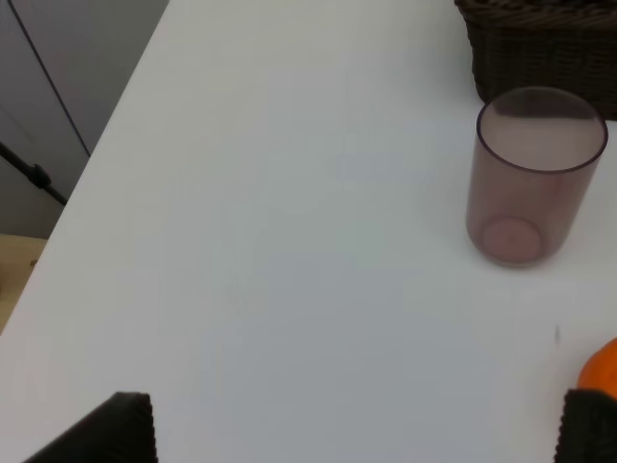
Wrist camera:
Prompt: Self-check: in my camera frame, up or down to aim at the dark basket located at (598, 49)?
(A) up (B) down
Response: A

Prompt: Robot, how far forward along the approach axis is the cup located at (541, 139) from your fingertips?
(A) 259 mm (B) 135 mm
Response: A

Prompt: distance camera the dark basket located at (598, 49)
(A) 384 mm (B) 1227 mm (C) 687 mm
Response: A

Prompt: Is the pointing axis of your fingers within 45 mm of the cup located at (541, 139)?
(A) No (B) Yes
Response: A

